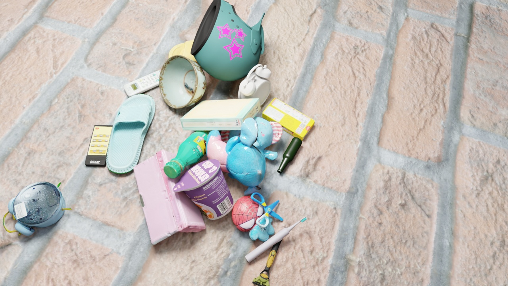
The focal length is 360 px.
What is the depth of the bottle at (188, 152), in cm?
99.9
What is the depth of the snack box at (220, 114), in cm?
105.1
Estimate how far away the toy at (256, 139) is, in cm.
104.8
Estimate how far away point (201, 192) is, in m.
0.885
